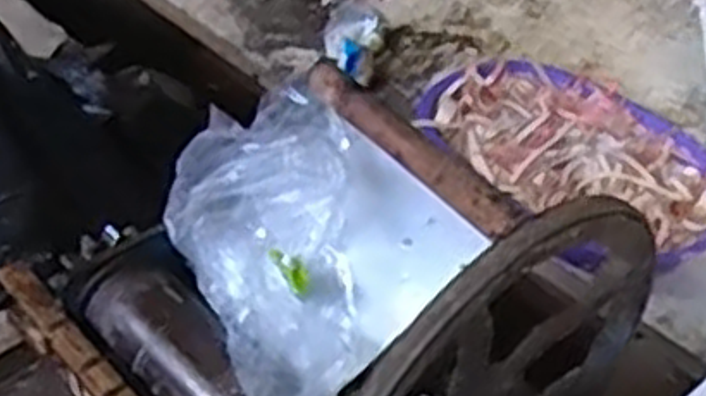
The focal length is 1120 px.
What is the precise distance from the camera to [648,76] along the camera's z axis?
124.9 centimetres

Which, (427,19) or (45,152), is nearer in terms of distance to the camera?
(45,152)

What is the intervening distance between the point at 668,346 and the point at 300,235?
17.96 inches

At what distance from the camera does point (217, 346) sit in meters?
0.62

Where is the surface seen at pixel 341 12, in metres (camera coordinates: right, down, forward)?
(-0.012, -0.205, 1.225)

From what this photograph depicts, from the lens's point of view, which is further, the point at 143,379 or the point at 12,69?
the point at 12,69

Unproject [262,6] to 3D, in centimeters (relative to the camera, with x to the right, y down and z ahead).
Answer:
(-10.6, -22.5, 130.0)

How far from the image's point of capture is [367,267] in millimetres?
642

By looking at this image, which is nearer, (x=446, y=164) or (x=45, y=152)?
(x=446, y=164)

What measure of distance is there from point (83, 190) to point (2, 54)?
5.07 inches

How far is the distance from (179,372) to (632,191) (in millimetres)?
497

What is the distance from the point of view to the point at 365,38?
1.20 metres

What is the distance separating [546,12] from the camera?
1.34 metres

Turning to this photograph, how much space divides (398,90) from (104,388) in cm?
67.3

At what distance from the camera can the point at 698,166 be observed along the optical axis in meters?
1.03

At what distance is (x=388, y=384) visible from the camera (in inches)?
20.02

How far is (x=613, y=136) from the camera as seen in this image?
1014 millimetres

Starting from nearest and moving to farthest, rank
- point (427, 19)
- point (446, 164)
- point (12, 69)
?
point (446, 164) → point (12, 69) → point (427, 19)

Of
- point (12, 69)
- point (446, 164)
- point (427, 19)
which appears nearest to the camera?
point (446, 164)

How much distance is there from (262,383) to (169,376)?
56 mm

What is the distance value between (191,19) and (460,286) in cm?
84.8

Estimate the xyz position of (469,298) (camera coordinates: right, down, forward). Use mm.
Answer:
(53, 46, 512)

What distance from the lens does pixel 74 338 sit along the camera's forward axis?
2.055 feet
